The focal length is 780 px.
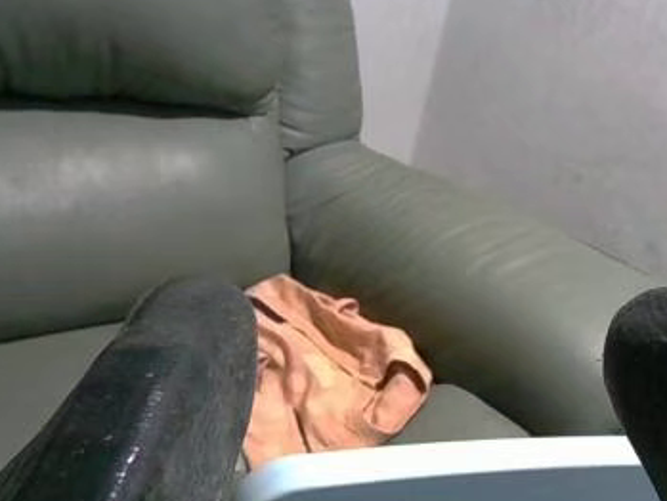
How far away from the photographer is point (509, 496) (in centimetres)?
42.9

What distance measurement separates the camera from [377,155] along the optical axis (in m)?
1.090

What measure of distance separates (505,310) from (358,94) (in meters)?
0.454

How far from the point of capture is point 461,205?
37.73 inches

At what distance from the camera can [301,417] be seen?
780 mm

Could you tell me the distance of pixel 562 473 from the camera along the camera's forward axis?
0.433m

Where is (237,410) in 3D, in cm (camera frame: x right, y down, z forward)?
(-1.1, 1.9, 9.4)

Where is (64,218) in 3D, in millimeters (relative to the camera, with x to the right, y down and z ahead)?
(-291, -34, 860)

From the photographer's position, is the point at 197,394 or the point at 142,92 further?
the point at 142,92

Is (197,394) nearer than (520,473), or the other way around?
(197,394)

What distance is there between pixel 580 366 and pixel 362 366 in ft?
0.751

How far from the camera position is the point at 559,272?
85.9 centimetres

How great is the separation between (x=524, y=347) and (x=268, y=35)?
1.649 ft

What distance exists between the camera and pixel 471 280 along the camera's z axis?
0.867 meters

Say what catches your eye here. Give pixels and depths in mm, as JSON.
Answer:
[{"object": "sofa", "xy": [14, 178], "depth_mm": 853}]

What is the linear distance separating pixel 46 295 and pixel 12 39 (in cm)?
27.4

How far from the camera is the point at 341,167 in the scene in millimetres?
1045

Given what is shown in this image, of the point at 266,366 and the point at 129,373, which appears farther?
the point at 266,366
